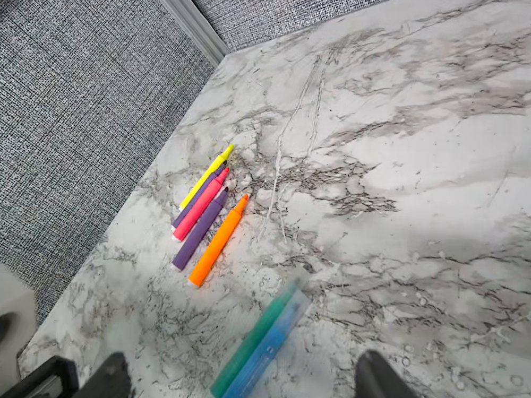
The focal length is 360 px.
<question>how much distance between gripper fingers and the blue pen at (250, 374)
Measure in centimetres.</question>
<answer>22.3 cm</answer>
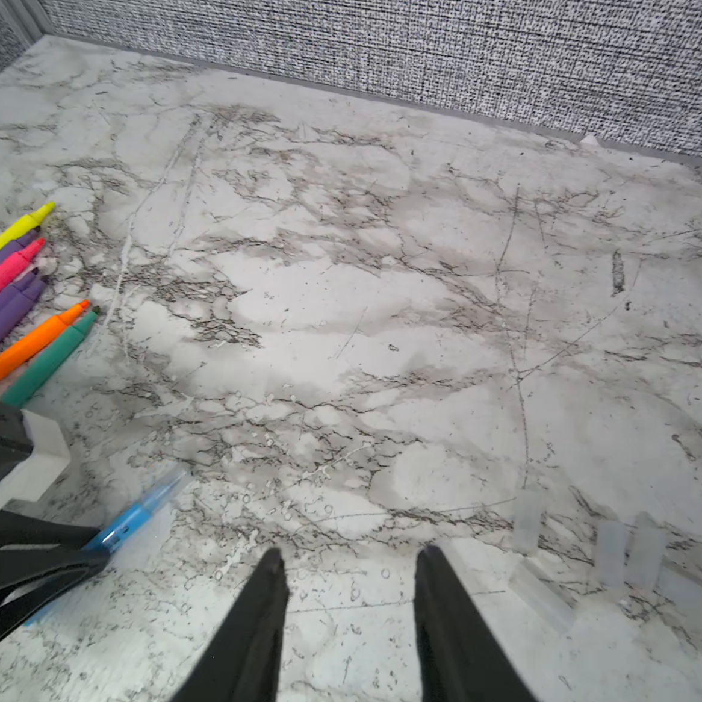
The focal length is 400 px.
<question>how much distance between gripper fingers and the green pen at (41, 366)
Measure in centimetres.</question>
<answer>35.9 cm</answer>
